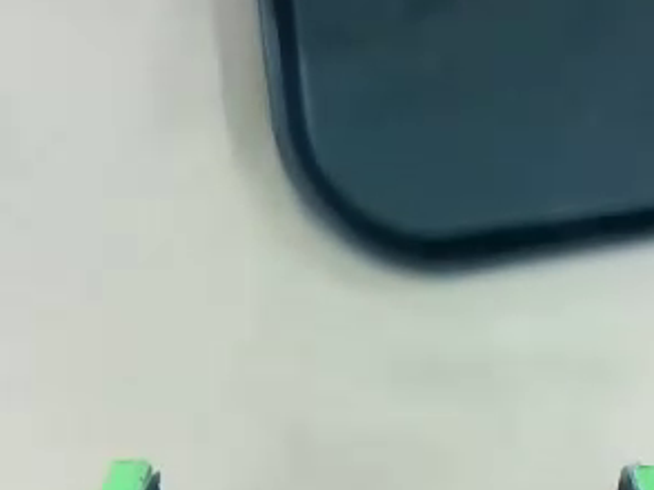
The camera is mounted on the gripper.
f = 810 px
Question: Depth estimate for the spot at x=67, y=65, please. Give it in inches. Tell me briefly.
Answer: Looks like 10.0 inches.

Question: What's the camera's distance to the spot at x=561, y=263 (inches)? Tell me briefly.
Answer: 11.9 inches from the camera.

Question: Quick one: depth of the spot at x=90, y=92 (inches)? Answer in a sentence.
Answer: The depth is 10.1 inches.

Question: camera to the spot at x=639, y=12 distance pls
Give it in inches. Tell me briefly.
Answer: 11.8 inches from the camera.

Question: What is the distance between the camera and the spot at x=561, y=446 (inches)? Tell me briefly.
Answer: 12.2 inches.

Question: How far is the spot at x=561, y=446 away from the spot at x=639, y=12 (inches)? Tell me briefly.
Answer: Just about 7.1 inches.

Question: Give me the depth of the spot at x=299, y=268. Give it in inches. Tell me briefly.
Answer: 10.9 inches, roughly.

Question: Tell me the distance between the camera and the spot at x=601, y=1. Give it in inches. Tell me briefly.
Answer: Roughly 11.6 inches.

